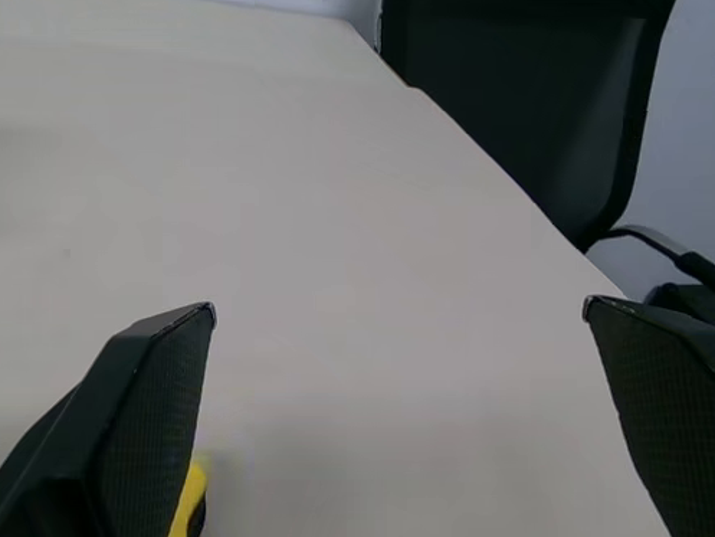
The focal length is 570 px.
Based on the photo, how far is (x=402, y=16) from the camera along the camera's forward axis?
0.731m

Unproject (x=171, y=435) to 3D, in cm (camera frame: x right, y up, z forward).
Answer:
(-2.7, -2.4, 8.1)

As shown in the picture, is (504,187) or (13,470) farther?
(504,187)

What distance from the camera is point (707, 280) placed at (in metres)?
0.783

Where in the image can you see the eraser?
(184,533)

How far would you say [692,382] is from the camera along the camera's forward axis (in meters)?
0.075

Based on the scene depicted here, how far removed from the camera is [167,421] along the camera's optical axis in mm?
79

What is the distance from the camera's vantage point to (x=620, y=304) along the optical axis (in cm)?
9.6

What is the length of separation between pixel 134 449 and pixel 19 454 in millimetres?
12

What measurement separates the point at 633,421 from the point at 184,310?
7.5 centimetres

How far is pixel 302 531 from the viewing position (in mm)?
154

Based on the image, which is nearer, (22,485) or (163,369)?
(22,485)

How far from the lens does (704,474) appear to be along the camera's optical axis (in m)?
0.073

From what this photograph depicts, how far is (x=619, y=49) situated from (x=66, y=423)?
3.163ft

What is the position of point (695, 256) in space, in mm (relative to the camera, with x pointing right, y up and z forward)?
(467, 16, 793)

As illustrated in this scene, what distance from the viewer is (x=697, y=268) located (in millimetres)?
791

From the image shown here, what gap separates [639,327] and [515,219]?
0.305 meters

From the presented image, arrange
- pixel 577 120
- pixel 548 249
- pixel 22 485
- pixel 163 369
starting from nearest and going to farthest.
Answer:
pixel 22 485
pixel 163 369
pixel 548 249
pixel 577 120
